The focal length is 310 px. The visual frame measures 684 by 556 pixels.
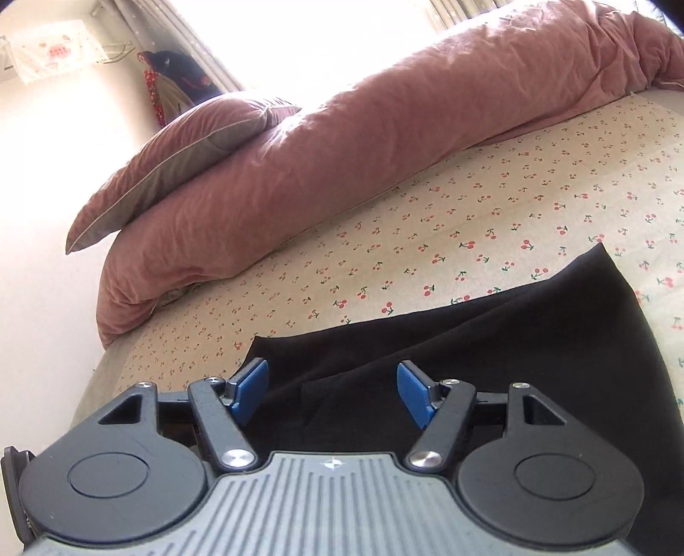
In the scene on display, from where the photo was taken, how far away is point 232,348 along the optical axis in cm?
41.0

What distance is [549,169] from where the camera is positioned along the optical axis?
0.32 m

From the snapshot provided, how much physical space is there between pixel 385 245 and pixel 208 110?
401 millimetres

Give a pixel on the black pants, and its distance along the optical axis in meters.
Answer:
[513, 342], 0.201 meters

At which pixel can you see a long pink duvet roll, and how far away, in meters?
[385, 141], 0.418 meters

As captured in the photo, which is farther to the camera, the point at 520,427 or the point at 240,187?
the point at 240,187

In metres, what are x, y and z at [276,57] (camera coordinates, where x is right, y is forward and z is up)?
(-0.416, 1.808, 1.702)

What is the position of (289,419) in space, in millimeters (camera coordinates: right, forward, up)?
(-39, 265, -113)

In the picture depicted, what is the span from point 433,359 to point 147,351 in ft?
1.87

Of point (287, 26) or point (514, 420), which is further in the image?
point (287, 26)

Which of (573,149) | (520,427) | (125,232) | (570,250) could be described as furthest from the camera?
(125,232)

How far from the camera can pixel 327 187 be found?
0.45 meters

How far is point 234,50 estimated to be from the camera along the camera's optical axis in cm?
176.5

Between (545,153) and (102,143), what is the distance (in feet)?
7.06

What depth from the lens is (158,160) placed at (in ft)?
1.70

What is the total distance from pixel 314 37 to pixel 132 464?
2.47 metres

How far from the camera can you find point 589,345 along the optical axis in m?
0.17

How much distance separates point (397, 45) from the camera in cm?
167.8

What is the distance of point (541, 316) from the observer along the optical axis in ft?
0.63
